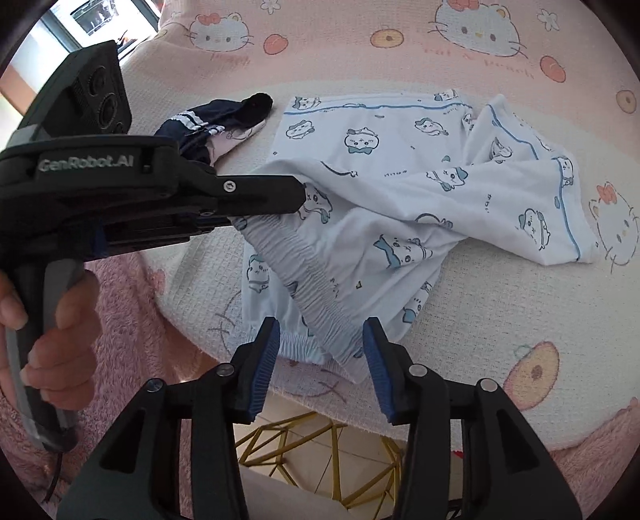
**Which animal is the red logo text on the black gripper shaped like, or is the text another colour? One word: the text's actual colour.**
White

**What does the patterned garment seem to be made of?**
Soft, thin fabric

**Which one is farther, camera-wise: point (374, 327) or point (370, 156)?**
Point (370, 156)

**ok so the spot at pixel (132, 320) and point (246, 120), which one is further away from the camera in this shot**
Point (246, 120)

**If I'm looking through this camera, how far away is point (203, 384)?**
6.9 centimeters

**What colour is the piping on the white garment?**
The piping on the white garment is blue.

